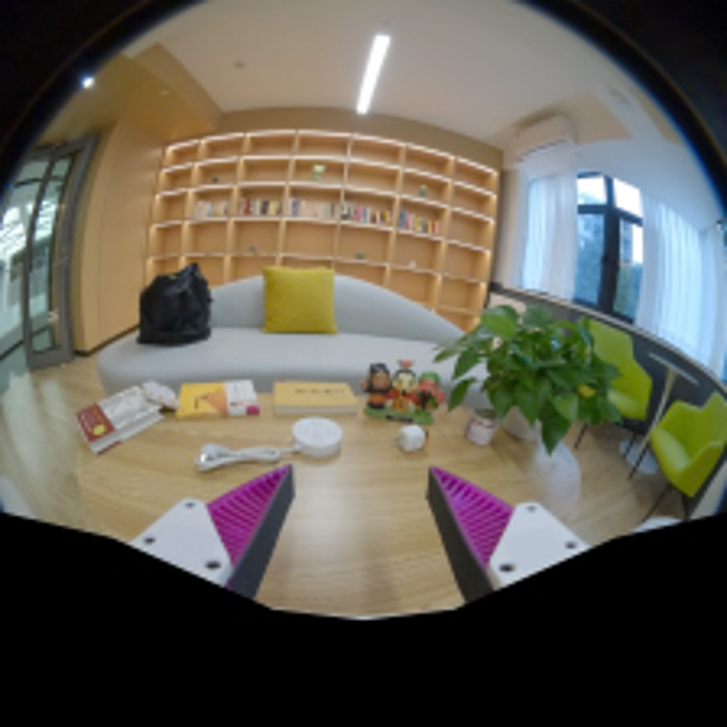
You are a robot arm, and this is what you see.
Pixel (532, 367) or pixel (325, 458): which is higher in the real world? Pixel (532, 367) is higher.
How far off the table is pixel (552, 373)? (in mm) Its height is 216 millimeters.
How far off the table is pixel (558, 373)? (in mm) It's 219 millimeters up.
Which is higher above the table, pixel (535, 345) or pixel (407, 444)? Pixel (535, 345) is higher.
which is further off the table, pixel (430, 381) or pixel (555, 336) Pixel (555, 336) is higher.
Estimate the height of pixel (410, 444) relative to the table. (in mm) Its height is 25 millimeters.
